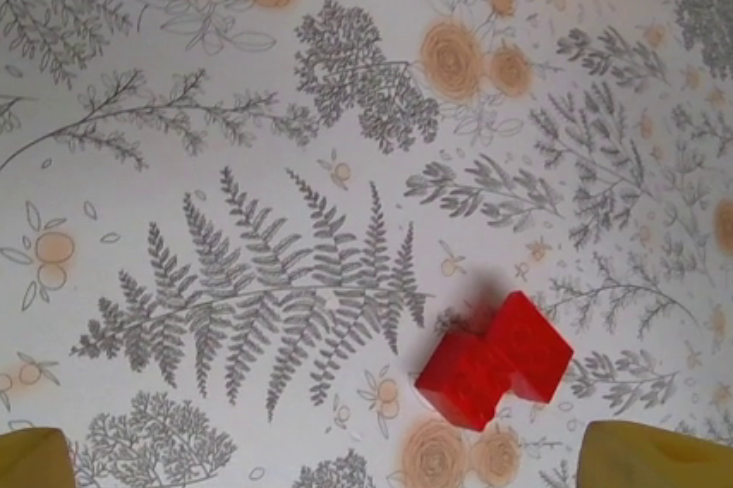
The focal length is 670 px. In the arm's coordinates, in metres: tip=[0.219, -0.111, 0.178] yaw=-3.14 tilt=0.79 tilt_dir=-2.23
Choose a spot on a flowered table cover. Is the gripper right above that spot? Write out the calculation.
Flowered table cover: pixel (172, 105)
Spot straight below the gripper: (74, 369)
Error right in the picture ~ 0.032 m
Error up in the picture ~ 0.099 m
Picture right, in the arm's axes = (cos(yaw), sin(yaw)) = (cos(-3.14), sin(-3.14)) = (-1.000, -0.002)
Picture up, in the arm's axes = (-sin(yaw), cos(yaw)) = (0.002, -1.000)
Move = error right * picture right + error up * picture up = 0.032 * (-1.000, -0.002) + 0.099 * (0.002, -1.000) = (-0.032, -0.099) m
Goal = tip + move = (0.219, -0.111) + (-0.032, -0.099) = (0.187, -0.210) m
Distance to move = sqrt((-0.032)**2 + (-0.099)**2) = 0.104 m
Lined up (within 0.02 m)? 0.104 >= 0.02, so no
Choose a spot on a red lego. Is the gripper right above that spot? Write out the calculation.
Red lego: pixel (522, 358)
Spot straight below the gripper: (74, 369)
Error right in the picture ~ 0.195 m
Error up in the picture ~ -0.004 m
Picture right, in the arm's axes = (cos(yaw), sin(yaw)) = (cos(-3.14), sin(-3.14)) = (-1.000, -0.002)
Picture up, in the arm's axes = (-sin(yaw), cos(yaw)) = (0.002, -1.000)
Move = error right * picture right + error up * picture up = 0.195 * (-1.000, -0.002) + (-0.004) * (0.002, -1.000) = (-0.195, 0.004) m
Goal = tip + move = (0.219, -0.111) + (-0.195, 0.004) = (0.024, -0.107) m
Distance to move = sqrt((-0.195)**2 + 0.004**2) = 0.195 m
Lined up (within 0.02 m)? 0.195 >= 0.02, so no
